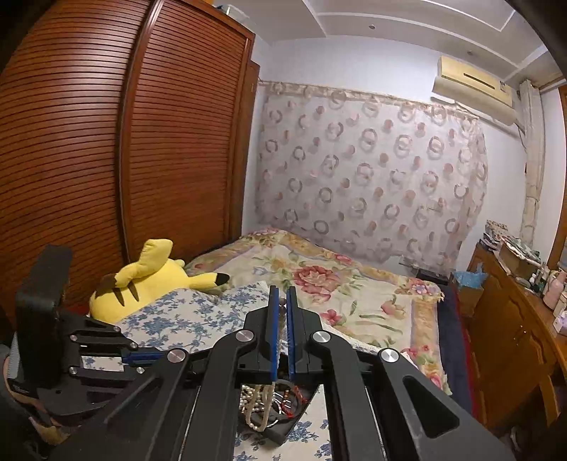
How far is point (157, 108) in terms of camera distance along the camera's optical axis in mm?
689

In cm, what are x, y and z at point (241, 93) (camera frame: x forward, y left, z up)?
(109.1, 24.7, 88.4)

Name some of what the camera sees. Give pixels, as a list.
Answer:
- wooden wardrobe (89, 160)
- box (284, 431)

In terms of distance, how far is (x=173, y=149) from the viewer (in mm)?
854

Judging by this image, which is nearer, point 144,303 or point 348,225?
point 144,303

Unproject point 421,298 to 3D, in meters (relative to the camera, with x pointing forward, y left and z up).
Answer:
(1.029, -0.794, -0.336)

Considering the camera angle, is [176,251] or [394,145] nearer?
[176,251]

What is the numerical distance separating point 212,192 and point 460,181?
2006 mm

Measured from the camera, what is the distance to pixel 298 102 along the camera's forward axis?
1855mm

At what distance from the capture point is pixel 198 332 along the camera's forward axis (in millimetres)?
399

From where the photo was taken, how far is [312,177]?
6.717ft

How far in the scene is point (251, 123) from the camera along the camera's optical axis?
6.726 feet

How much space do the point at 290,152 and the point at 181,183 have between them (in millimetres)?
1363

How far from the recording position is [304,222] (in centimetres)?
222.5

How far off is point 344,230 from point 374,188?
50.3 cm

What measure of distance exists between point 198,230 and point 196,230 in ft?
0.046

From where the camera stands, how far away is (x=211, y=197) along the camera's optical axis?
1.209 meters

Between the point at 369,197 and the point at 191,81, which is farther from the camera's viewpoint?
the point at 369,197
